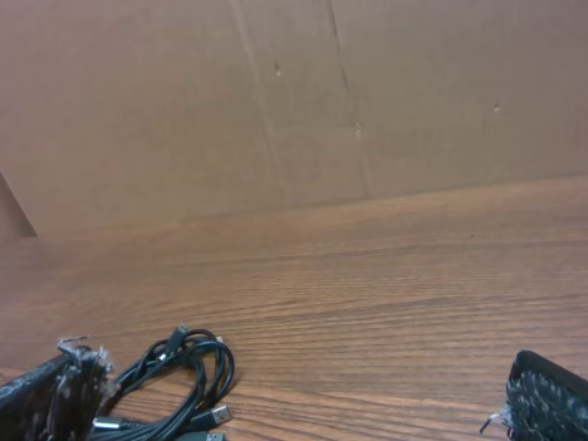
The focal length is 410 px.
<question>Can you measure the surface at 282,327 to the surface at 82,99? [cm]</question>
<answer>61 centimeters</answer>
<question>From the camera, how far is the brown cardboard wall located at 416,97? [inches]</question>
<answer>22 inches</answer>
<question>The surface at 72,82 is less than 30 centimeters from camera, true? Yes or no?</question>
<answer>no</answer>
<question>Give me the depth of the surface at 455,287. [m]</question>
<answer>0.39 meters</answer>
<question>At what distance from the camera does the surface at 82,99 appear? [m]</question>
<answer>0.76 meters</answer>
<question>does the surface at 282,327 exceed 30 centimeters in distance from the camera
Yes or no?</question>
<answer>yes</answer>
